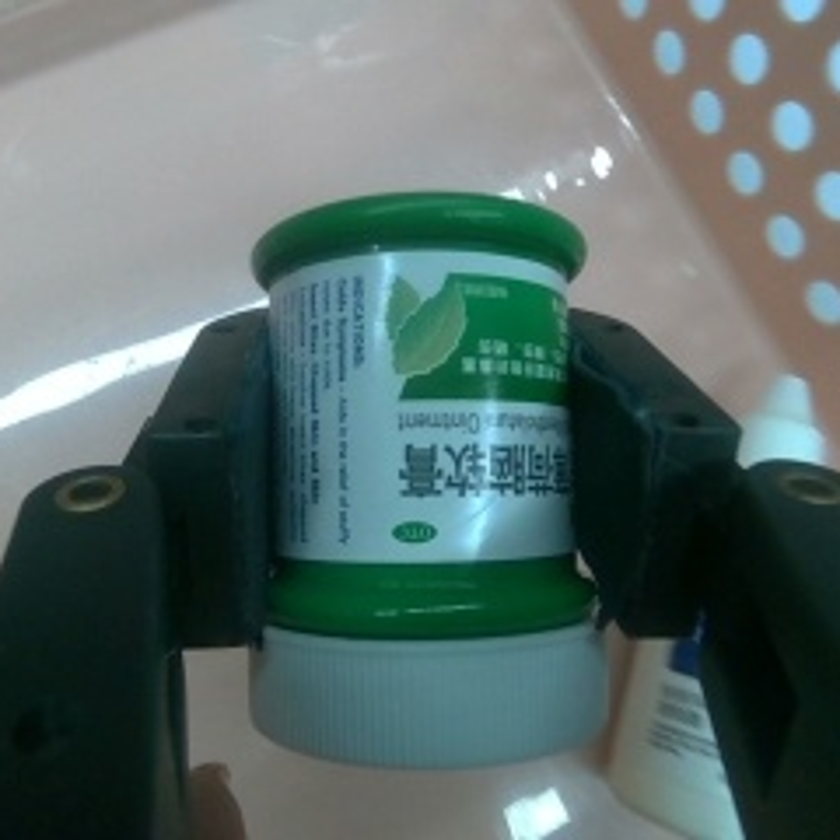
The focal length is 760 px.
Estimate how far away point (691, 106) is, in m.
0.157
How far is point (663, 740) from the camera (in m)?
0.137
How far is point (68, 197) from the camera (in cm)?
16.7
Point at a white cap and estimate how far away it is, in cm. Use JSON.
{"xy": [362, 701], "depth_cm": 8.0}
